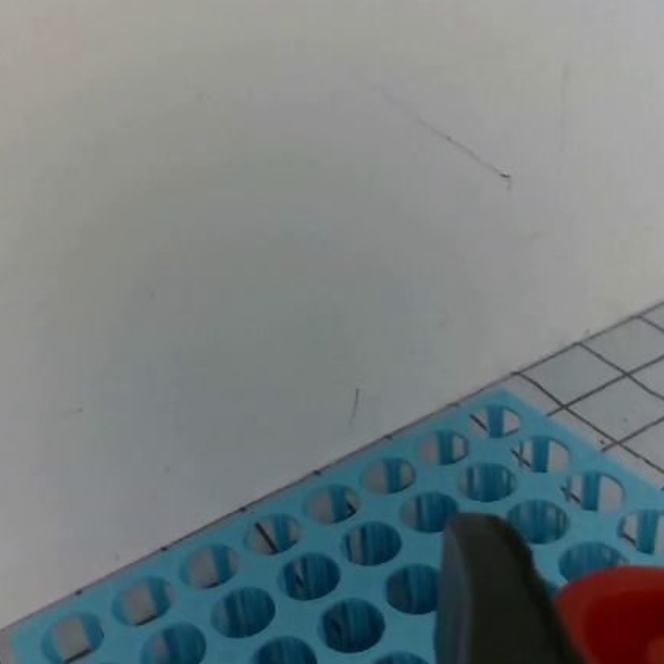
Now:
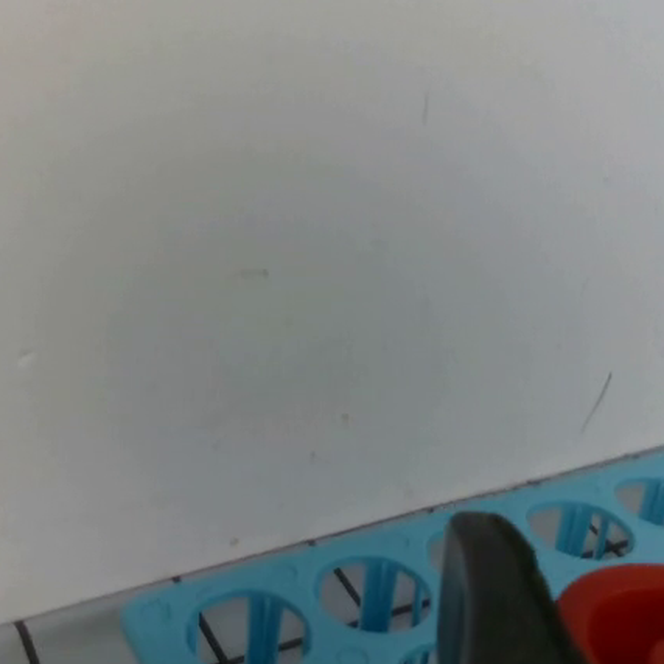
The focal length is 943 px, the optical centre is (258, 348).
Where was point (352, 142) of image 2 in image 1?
[109, 324]
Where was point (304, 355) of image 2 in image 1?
[122, 443]
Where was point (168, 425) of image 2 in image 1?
[46, 504]
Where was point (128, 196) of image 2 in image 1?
out of view
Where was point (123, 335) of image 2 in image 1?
out of view
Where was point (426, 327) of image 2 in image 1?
[203, 404]
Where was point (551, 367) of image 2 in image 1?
[305, 401]
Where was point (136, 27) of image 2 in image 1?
out of view
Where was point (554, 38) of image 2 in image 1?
[225, 228]
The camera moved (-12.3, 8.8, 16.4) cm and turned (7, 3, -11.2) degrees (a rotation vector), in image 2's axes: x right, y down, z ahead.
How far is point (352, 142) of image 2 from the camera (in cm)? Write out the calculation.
Match in image 1: (109, 324)
Lens distortion: small
Corrected for the turn = (109, 324) rotated by (-7, -3, 11.2) degrees = (54, 405)
Disparity in x = 54 - 352 = -298 px
Pixels from centre = 54 - 258 = -204 px
Depth = (focal length * move right - pixels from centre * move ahead) / disparity = (943 * (-12.3) - (-204) * 16.4) / (-298) = (-11598.9 - (-3345.6)) / (-298) = -8253.3 / (-298) = 27.7 cm
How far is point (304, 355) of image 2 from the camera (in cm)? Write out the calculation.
Match in image 1: (122, 443)
Lens distortion: small
Corrected for the turn = (122, 443) rotated by (-7, -3, 11.2) degrees = (41, 528)
Disparity in x = 41 - 304 = -263 px
Pixels from centre = 41 - 258 = -217 px
Depth = (focal length * move right - pixels from centre * move ahead) / disparity = (943 * (-12.3) - (-217) * 16.4) / (-263) = (-11598.9 - (-3558.8)) / (-263) = -8040.1 / (-263) = 30.6 cm
